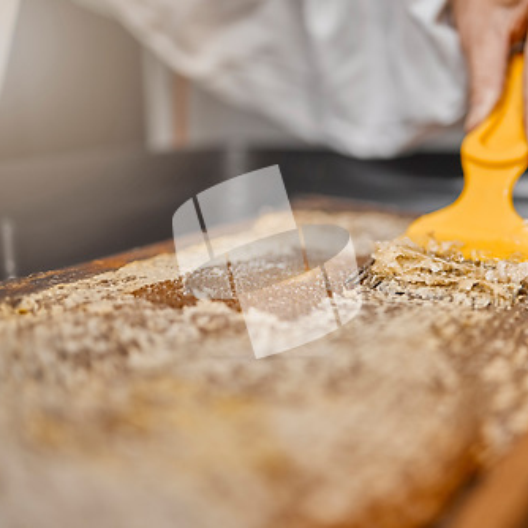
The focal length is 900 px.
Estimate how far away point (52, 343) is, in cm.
33.9
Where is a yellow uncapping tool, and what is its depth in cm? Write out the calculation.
Pixel: (490, 188)
Edges: (476, 260), (516, 56)
Apparent span = √((516 - 476)² + (260 - 56)²) = 208 px
Physical span ≈ 10.5 cm
Depth = focal length × physical span / apparent span = 900 × 10.5 / 208 = 45.4 cm
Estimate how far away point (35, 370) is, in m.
0.322
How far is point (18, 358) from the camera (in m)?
0.330
